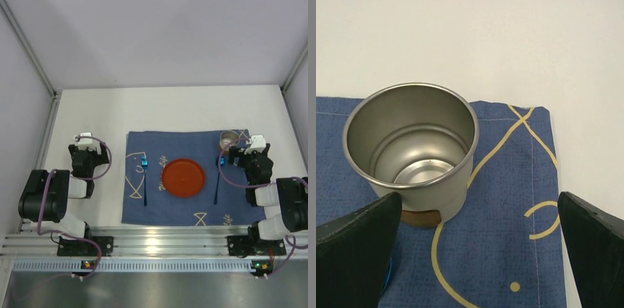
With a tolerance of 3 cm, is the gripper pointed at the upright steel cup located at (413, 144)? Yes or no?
No.
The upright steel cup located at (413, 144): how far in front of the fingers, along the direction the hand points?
Still 5.6 cm.
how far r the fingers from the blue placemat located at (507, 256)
I'd put it at 7.2 cm.
